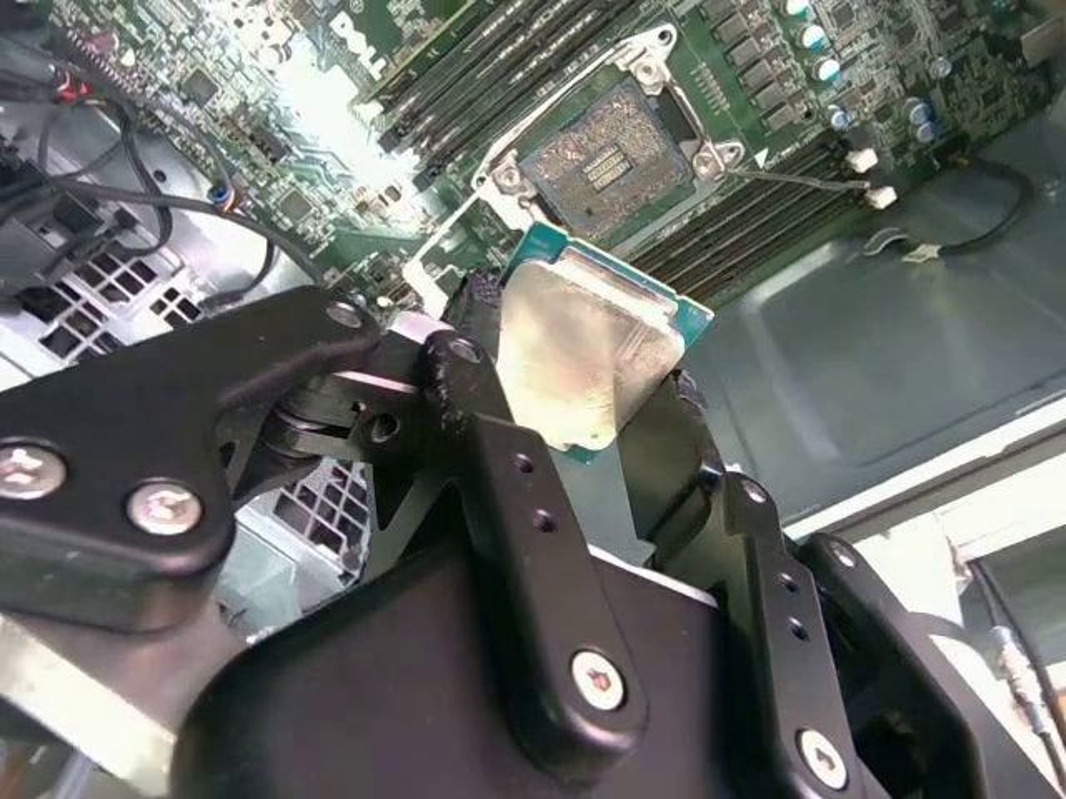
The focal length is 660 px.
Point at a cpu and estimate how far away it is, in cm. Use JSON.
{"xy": [583, 357], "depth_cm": 14.6}
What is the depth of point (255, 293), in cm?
34.1
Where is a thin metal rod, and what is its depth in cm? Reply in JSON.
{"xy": [811, 182], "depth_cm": 28.5}
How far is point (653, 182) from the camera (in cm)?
28.8
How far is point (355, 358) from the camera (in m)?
0.101
